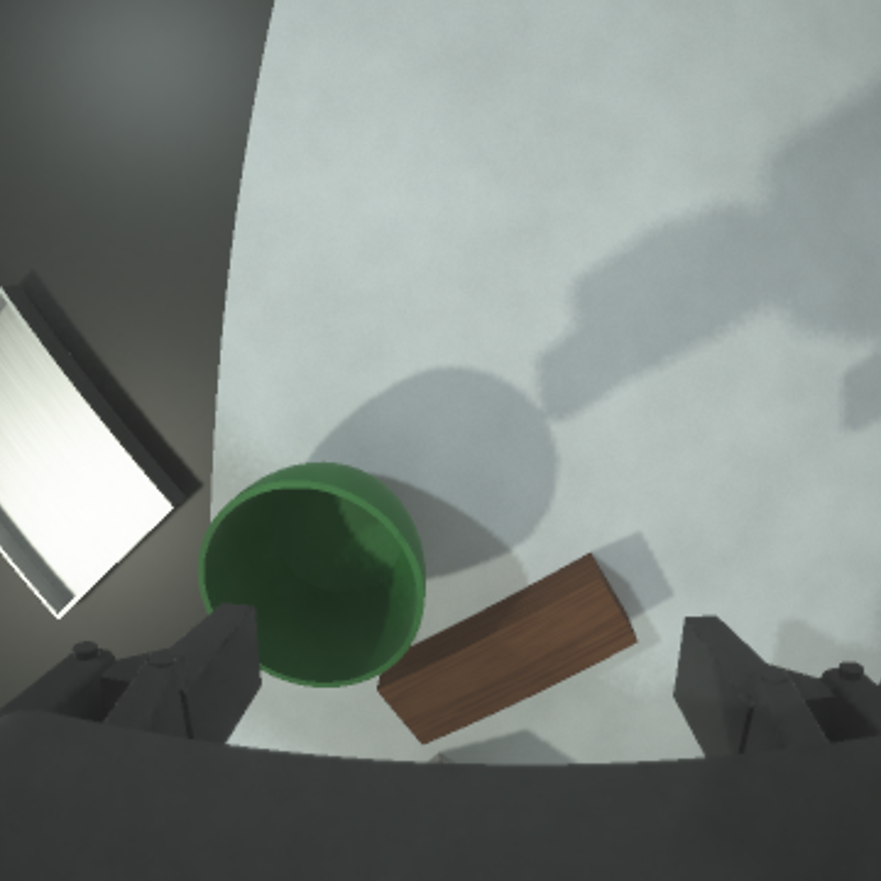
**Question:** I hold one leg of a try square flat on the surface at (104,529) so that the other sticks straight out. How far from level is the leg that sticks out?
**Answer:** 90 deg

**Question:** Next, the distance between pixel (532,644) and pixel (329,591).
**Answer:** 6.8 centimetres

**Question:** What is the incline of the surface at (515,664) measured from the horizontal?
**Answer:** 0 deg

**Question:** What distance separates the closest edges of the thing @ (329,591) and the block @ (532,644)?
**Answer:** 2.2 centimetres

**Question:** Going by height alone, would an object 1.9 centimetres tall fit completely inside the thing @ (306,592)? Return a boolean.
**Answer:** True

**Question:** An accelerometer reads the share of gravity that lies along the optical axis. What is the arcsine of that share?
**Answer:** 75 deg

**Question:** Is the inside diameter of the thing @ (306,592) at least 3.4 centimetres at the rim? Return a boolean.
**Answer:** True

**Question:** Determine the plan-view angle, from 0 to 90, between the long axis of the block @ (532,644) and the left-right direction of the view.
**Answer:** 32 deg

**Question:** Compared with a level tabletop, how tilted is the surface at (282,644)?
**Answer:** 84 deg

